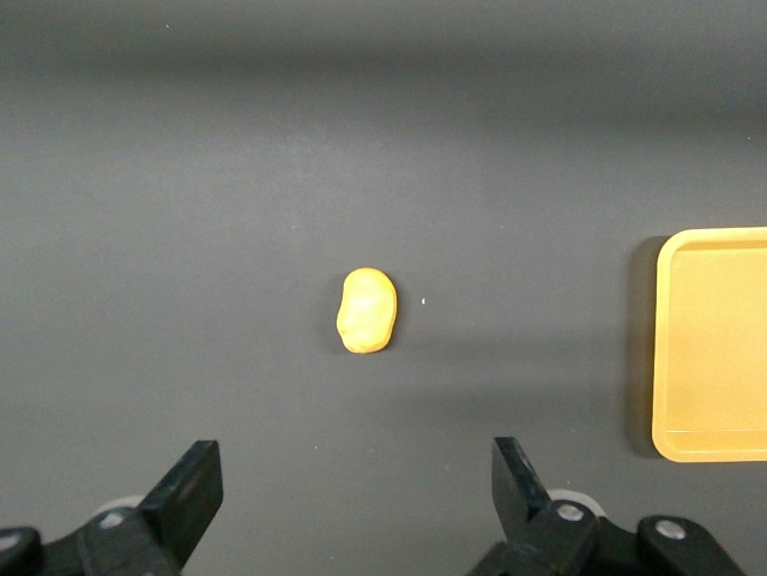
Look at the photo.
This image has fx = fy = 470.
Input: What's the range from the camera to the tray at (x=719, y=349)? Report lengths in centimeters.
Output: about 53.1 cm
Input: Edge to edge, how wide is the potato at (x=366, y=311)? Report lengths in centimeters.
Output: about 6.2 cm
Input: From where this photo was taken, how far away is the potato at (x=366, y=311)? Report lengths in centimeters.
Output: about 48.9 cm
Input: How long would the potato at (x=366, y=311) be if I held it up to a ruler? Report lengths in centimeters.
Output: about 9.2 cm
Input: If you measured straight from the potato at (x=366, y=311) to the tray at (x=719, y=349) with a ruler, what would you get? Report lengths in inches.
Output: about 16.2 in
